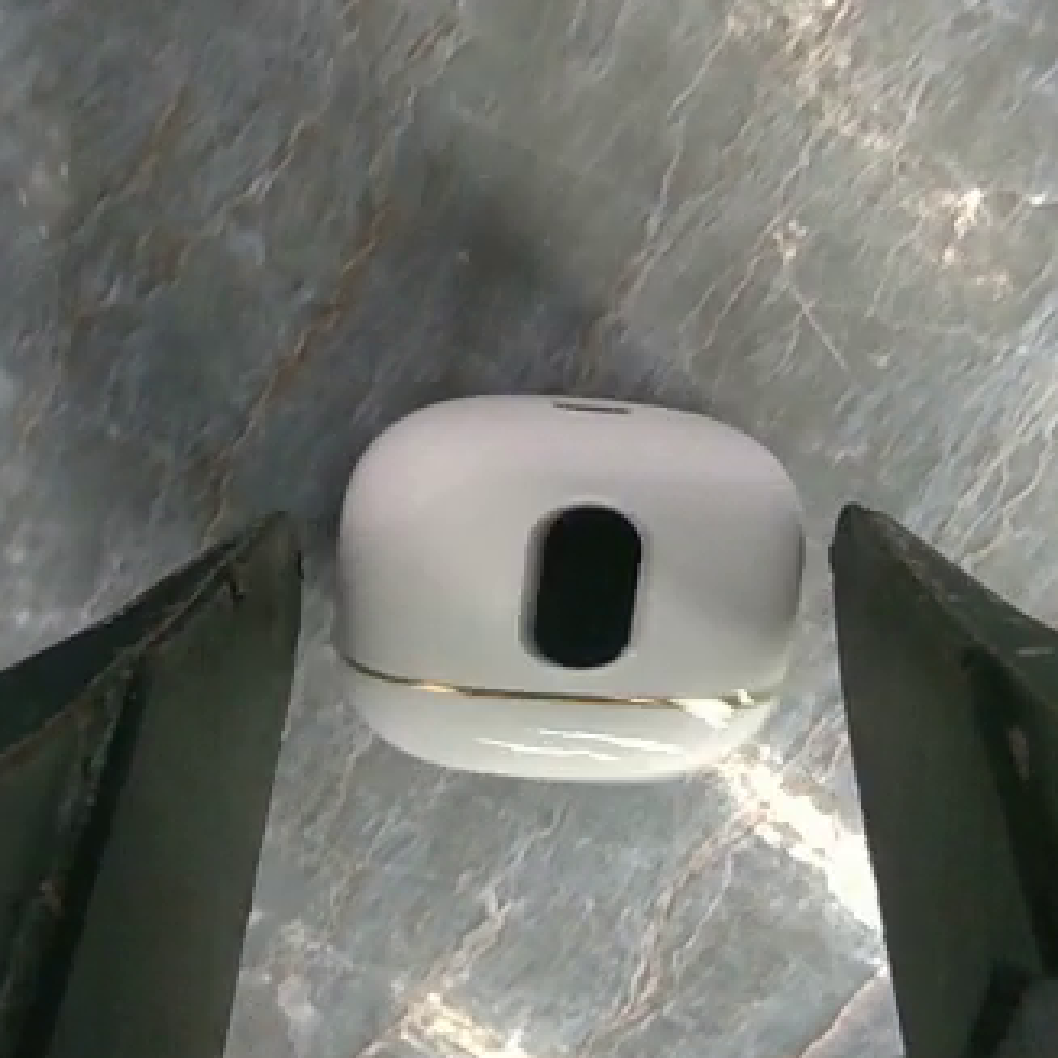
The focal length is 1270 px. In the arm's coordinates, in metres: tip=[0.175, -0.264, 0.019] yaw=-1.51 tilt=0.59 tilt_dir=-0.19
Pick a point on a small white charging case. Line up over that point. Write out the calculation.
Small white charging case: at (567, 567)
Where the gripper would land: (567, 545)
Offset right in the image ≈ -0.002 m
Offset up in the image ≈ 0.002 m
Image right, in the arm's axes = (cos(yaw), sin(yaw)) = (cos(-1.51), sin(-1.51)) = (0.061, -0.998)
Image up, in the arm's axes = (-sin(yaw), cos(yaw)) = (0.998, 0.061)
Move = offset right × image right + offset up × image up = -0.002 × (0.061, -0.998) + 0.002 × (0.998, 0.061) = (0.002, 0.002) m
New position = tip + move = (0.175, -0.264) + (0.002, 0.002) = (0.177, -0.262) m
Distance to move = √(0.002² + 0.002²) = 0.003 m
Lined up before the move (within 0.02 m)? 0.003 < 0.02, so yes
